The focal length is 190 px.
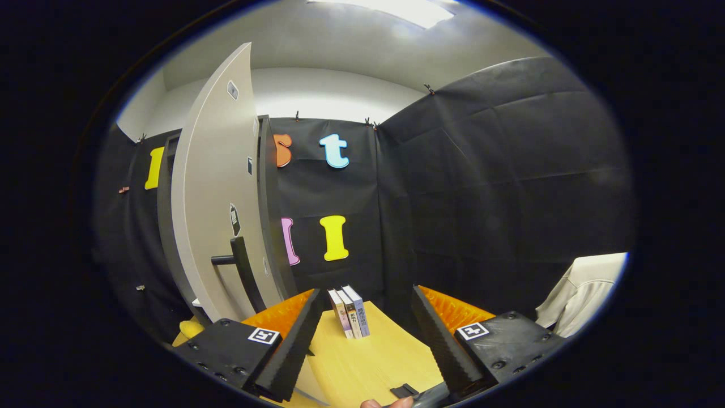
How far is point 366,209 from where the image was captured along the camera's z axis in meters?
0.426

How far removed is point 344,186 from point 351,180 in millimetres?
26

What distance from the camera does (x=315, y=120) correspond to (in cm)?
39.2

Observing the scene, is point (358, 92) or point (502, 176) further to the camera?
point (358, 92)

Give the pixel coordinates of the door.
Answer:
[215, 187]

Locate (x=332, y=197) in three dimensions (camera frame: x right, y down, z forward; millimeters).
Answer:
(-69, -27, 391)

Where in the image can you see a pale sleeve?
(580, 292)

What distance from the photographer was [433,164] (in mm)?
301

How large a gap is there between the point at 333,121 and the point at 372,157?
0.498 feet

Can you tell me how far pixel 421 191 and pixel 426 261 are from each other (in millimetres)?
155

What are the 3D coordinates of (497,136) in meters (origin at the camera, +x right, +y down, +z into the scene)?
(0.188, -0.115, 0.184)

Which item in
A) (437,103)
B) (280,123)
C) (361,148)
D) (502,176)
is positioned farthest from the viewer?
(361,148)

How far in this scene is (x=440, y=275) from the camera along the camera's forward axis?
291 mm

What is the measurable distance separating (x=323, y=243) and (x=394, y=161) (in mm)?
263

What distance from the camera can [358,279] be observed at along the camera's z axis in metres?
0.395

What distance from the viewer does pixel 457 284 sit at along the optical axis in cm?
25.5

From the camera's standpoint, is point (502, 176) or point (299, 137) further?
point (299, 137)

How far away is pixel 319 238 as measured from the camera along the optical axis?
1.207ft

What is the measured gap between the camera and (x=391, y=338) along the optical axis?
0.198 metres
